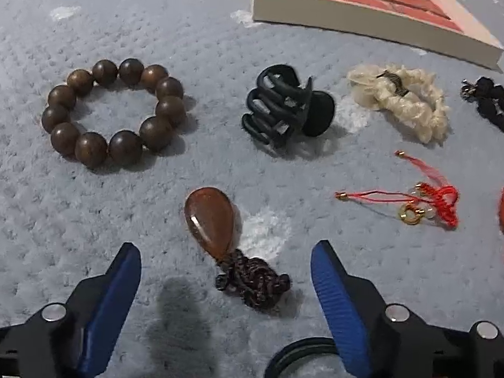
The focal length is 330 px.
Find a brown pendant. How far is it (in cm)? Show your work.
Position in the image: (207, 205)
Opposite edges: (192, 233), (234, 212)
Apparent span = √((234 − 192)² + (233 − 212)²) = 47 px
Real span ≈ 2.2 cm
Distance from the camera = focal length × real span ÷ apparent span = 330 × 2.2 ÷ 47 = 15.4 cm
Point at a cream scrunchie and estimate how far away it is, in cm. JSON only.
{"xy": [422, 108], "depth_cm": 18.9}
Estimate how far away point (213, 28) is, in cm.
28.0
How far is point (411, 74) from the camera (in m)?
0.221
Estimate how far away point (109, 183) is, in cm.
16.8
